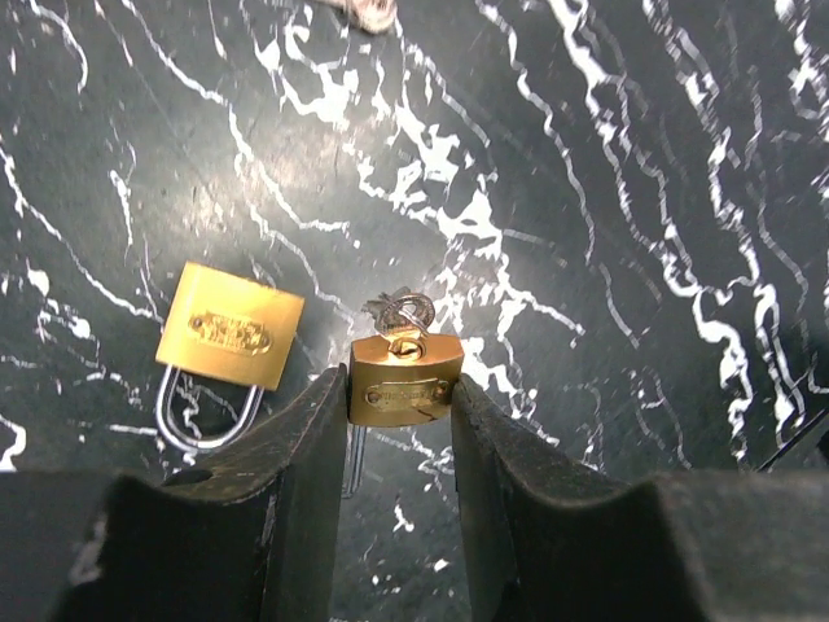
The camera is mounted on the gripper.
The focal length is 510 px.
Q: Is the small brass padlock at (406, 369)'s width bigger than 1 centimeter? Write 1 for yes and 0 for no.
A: 1
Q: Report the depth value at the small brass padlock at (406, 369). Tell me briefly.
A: Maybe 12.8 centimeters.
